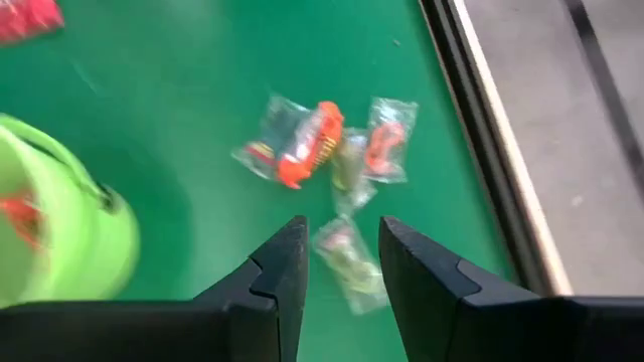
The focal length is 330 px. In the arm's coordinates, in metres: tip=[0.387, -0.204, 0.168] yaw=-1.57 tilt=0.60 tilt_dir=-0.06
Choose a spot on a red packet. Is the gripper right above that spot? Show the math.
Red packet: at (30, 16)
Where the gripper would land: (325, 250)
Error right in the image: about -0.260 m
Error up in the image: about 0.198 m
Image right, in the arm's axes = (cos(yaw), sin(yaw)) = (cos(-1.57), sin(-1.57)) = (0.001, -1.000)
Image up, in the arm's axes = (-sin(yaw), cos(yaw)) = (1.000, 0.001)
Move = error right * image right + error up * image up = -0.260 * (0.001, -1.000) + 0.198 * (1.000, 0.001) = (0.198, 0.260) m
Target = tip + move = (0.387, -0.204) + (0.198, 0.260) = (0.585, 0.056) m
Distance to move = sqrt(0.198^2 + 0.260^2) = 0.327 m
Lined up (within 0.02 m)? 0.327 >= 0.02, so no
